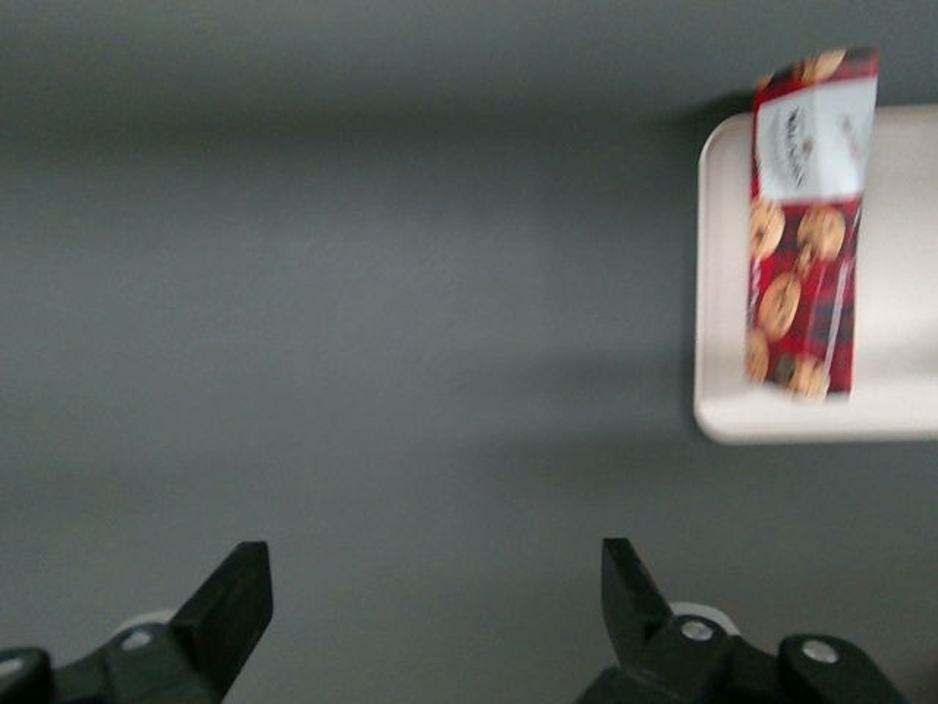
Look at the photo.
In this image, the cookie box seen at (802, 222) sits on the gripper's right.
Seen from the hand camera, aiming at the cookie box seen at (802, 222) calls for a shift up.
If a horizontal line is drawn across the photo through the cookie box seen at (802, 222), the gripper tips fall below it.
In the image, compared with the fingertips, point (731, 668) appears lower.
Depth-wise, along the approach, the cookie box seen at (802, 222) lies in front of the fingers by 27.6 centimeters.
